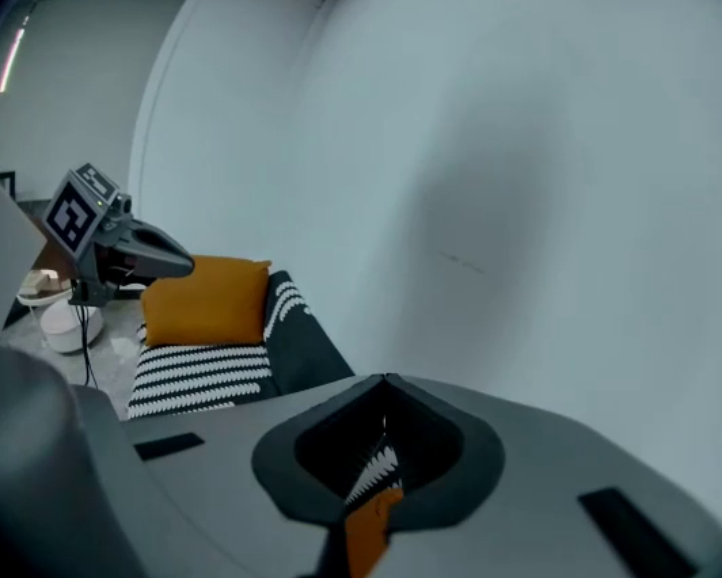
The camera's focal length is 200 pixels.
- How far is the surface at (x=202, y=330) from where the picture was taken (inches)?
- 31.8 in
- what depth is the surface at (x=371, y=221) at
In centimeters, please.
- 42.6 cm
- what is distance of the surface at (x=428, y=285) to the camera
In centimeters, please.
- 31.9 cm
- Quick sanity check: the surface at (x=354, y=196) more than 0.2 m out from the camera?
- Yes
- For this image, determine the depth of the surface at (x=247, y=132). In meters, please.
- 1.103 m
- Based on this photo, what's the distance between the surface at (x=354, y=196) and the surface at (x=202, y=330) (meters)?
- 0.871 m
